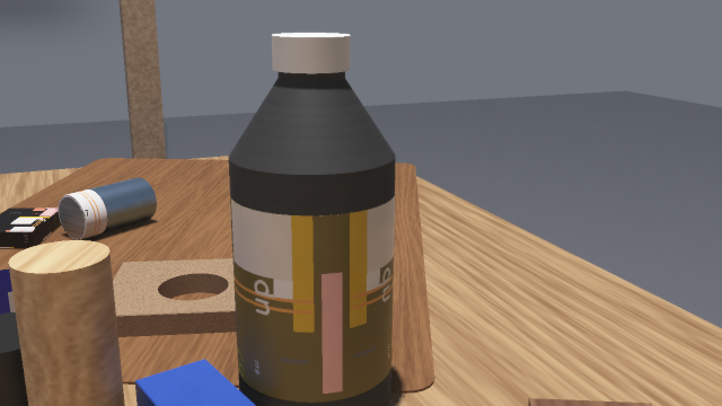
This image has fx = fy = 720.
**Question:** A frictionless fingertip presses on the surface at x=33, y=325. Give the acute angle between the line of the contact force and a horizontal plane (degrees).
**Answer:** 0°

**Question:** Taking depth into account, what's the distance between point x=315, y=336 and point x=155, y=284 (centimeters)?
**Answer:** 16.0 centimetres

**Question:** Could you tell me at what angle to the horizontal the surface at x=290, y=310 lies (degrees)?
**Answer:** 90°

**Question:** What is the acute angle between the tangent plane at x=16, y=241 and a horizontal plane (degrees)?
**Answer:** 89°

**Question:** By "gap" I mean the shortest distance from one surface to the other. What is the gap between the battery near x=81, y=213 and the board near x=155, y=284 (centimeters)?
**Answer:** 7.9 centimetres

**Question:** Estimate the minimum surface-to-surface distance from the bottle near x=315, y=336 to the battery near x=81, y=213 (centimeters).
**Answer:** 22.1 centimetres

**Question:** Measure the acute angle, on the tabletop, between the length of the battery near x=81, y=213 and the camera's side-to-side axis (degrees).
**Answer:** 55°

